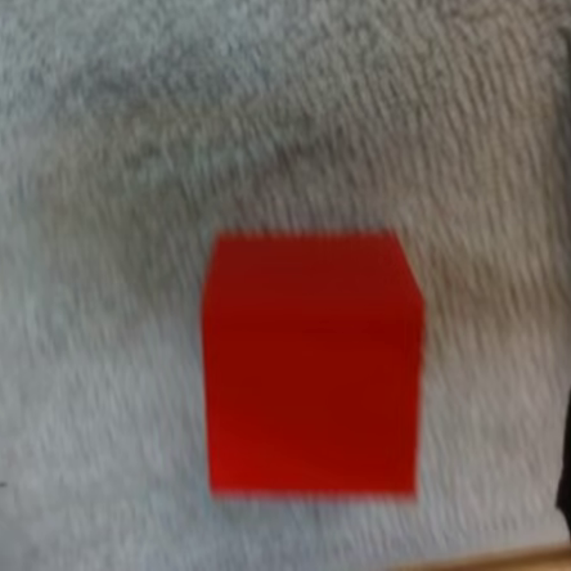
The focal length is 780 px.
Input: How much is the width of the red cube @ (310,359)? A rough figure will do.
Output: 4 cm
